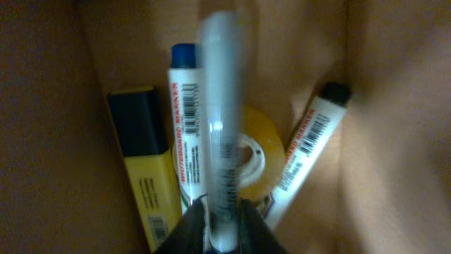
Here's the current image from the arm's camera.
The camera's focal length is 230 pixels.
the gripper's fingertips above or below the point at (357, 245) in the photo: above
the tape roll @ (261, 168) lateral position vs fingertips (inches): right by 0.8
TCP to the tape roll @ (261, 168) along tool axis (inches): 1.0
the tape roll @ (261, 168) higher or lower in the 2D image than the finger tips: higher
